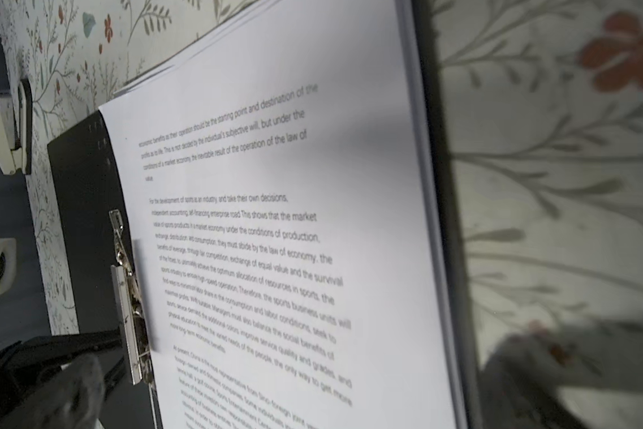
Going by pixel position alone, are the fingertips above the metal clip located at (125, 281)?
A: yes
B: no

B

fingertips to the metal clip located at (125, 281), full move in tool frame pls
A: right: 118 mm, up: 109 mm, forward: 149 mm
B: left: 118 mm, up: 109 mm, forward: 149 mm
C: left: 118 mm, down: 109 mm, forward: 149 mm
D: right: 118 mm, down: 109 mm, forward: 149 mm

C

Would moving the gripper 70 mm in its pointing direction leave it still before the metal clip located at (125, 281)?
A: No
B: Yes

B

